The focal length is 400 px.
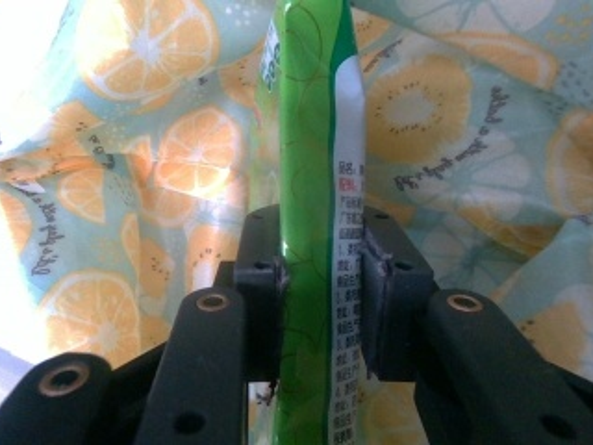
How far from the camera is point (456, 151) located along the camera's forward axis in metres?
0.139

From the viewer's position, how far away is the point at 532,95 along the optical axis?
13.0 centimetres

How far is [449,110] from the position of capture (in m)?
0.145

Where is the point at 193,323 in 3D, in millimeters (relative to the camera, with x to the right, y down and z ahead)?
(-17, 17, 66)

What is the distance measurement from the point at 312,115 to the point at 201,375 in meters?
0.053

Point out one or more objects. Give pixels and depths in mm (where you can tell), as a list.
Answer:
- orange-print bag [125,121]
- green packet [315,184]: 83 mm

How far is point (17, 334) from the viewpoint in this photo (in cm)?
28.9

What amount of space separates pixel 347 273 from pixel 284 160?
2.7 cm

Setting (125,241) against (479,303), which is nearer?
(479,303)

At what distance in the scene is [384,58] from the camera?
0.567ft

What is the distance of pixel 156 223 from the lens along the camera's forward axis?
20.2cm

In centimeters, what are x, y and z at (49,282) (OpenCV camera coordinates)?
(-8.6, 2.1, 13.6)

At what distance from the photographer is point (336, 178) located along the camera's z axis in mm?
84

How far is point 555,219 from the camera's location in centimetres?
12.3

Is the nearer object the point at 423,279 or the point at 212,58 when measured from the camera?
the point at 423,279

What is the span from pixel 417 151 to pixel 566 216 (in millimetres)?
49

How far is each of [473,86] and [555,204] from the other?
48 mm

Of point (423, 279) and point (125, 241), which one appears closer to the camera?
point (423, 279)
